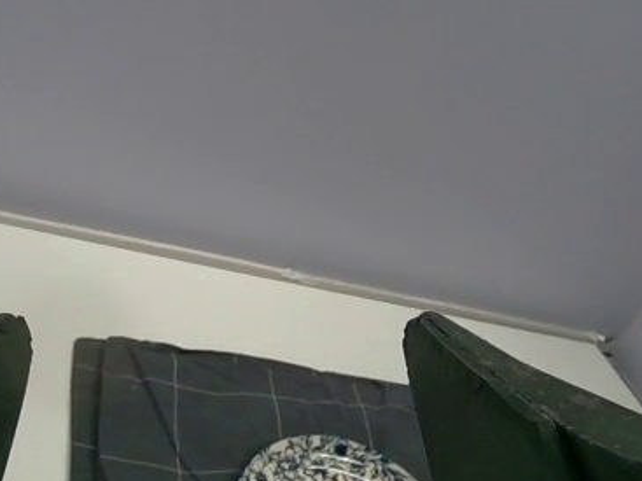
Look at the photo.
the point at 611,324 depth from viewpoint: 1.083 m
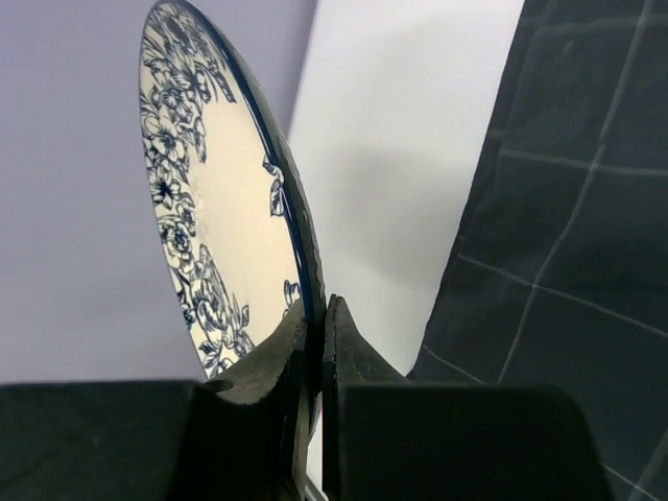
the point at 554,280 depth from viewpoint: 0.280 m
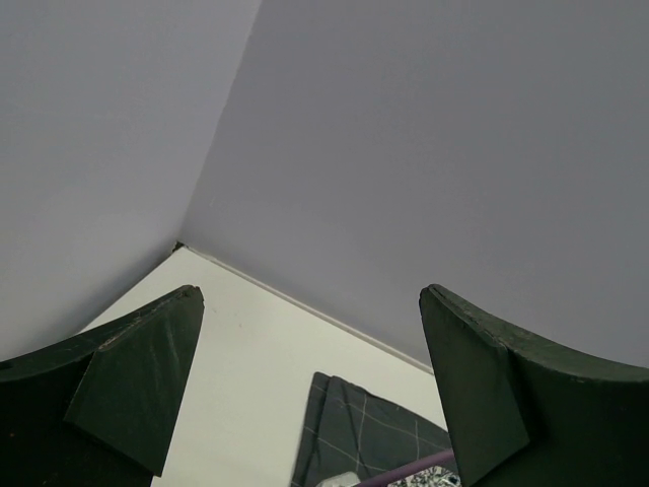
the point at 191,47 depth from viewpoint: 0.499 m
